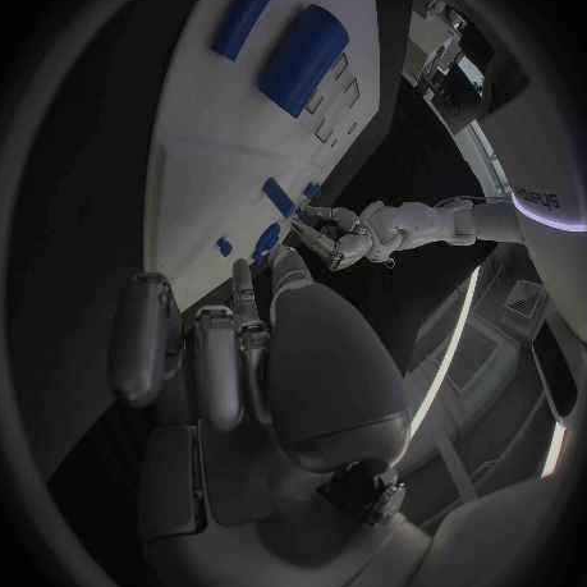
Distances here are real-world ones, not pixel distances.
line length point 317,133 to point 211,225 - 0.13 metres
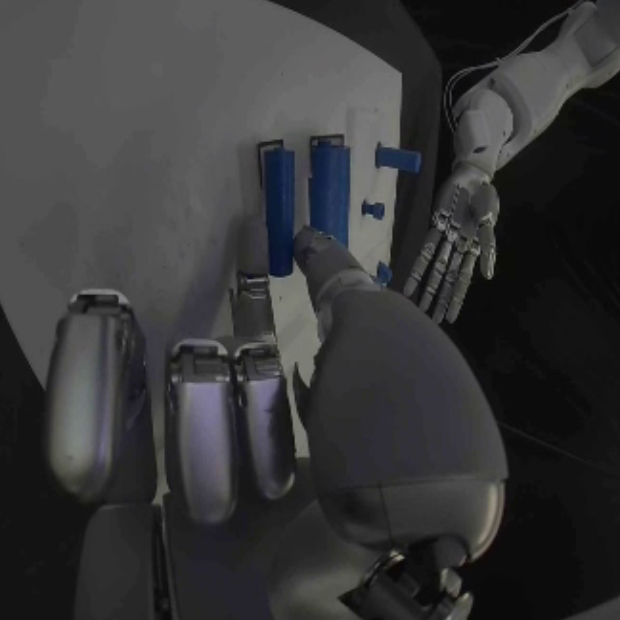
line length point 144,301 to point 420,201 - 0.51 metres
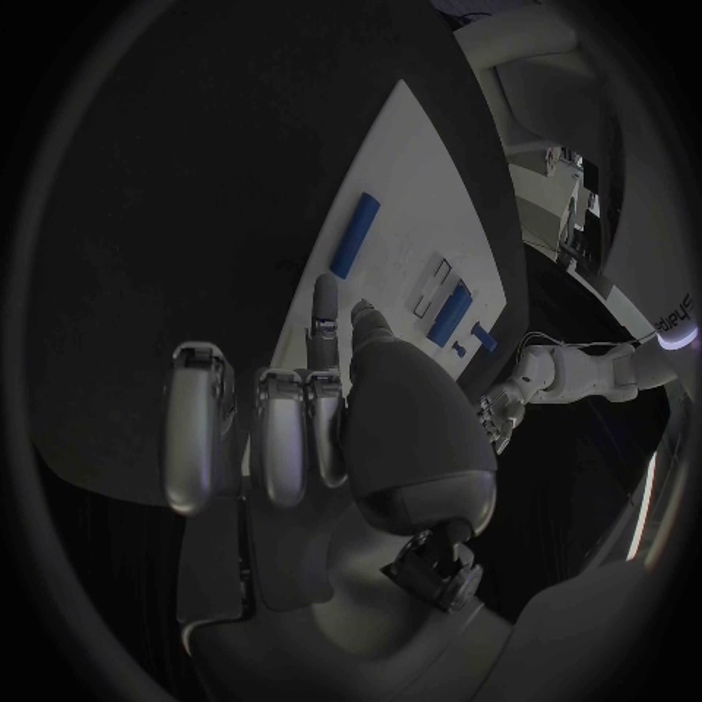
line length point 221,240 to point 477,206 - 0.25 metres
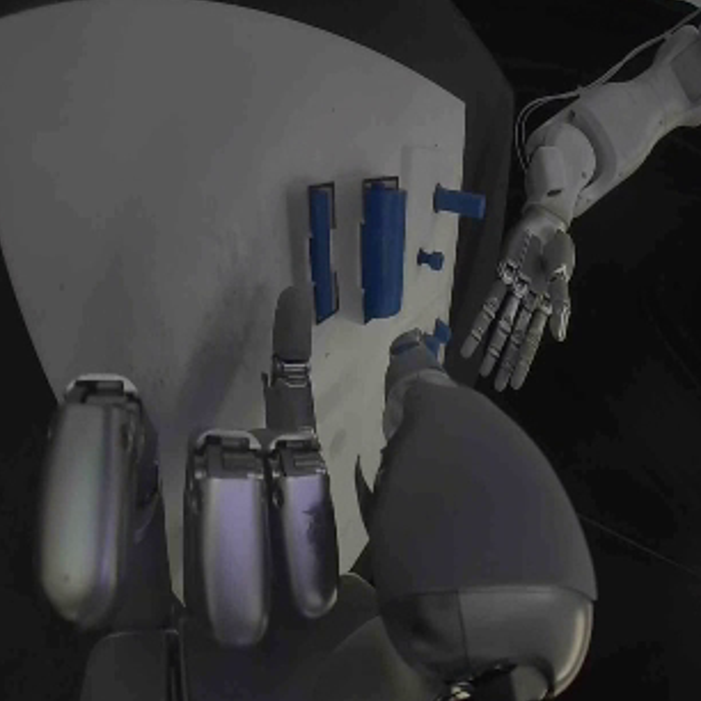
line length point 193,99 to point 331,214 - 0.08 metres
